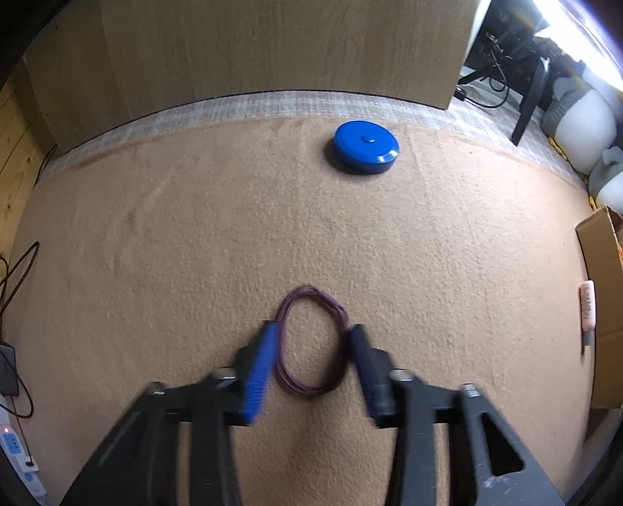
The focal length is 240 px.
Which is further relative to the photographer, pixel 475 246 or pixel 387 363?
pixel 475 246

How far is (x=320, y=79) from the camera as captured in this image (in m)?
0.190

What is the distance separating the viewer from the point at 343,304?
135mm

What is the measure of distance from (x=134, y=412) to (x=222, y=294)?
0.290 ft

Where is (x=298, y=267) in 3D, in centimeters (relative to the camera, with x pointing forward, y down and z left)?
(14.0, 0.1, 0.8)

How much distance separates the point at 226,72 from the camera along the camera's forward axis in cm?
17.3

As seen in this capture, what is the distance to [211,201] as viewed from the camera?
0.503 ft

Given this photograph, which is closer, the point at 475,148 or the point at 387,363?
the point at 387,363

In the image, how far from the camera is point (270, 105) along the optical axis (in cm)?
19.3

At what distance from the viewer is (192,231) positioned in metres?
0.146

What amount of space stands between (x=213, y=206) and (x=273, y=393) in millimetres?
126

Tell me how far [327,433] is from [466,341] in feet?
0.342

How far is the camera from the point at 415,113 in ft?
0.655

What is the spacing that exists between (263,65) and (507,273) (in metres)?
0.290

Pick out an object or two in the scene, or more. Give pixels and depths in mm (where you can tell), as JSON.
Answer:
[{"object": "tan mat", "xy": [156, 234], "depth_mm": 144}, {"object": "coiled purple cord", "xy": [310, 345]}]

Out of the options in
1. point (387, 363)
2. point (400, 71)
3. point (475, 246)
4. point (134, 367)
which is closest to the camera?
point (387, 363)

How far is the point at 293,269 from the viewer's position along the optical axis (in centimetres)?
14.0

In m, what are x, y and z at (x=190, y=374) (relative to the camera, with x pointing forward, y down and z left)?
(0.118, 0.064, 0.072)
